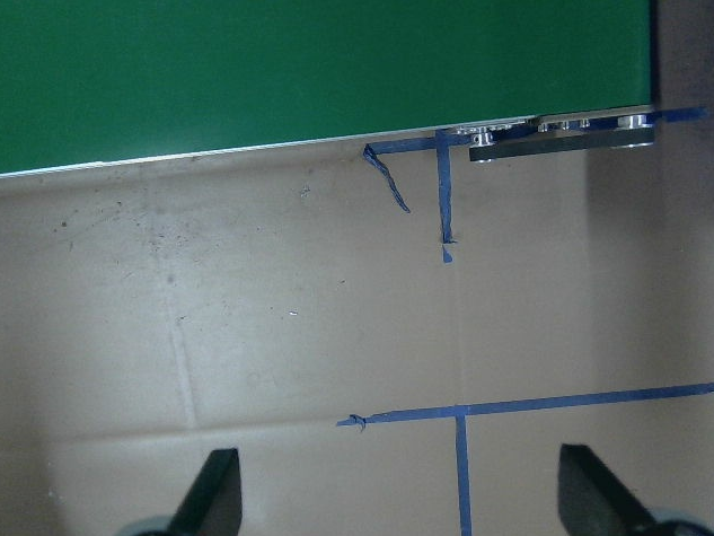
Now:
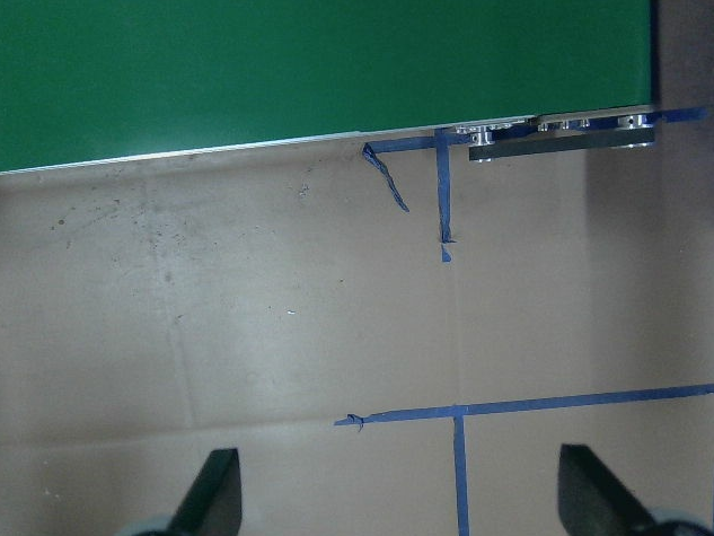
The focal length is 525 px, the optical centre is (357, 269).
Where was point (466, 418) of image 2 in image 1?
[468, 418]
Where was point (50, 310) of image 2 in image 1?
[52, 312]
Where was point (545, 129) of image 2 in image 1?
[545, 129]
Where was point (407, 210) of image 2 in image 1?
[408, 211]
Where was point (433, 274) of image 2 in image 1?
[434, 275]
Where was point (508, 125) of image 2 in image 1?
[508, 126]
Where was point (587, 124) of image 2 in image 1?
[587, 125]
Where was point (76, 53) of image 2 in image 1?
[78, 56]
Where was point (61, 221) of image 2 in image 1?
[63, 224]
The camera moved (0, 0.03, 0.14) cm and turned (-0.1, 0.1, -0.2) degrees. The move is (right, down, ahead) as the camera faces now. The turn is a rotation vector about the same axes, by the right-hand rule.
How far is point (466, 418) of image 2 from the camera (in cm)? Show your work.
Same point in image 1: (468, 418)
Lens distortion: small
With the camera's turn undone = (468, 418) rotated by (0.1, -0.1, 0.2) degrees = (466, 417)
Shift in y = 417 − 418 = -1 px, too small to triangulate
Estimated depth ≈ 48.0 cm
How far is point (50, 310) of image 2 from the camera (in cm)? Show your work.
Same point in image 1: (52, 312)
Lens distortion: small
With the camera's turn undone = (52, 312) rotated by (0.1, -0.1, 0.2) degrees = (51, 310)
Shift in x = 51 − 50 = 1 px, too small to triangulate
Estimated depth ≈ 46.9 cm
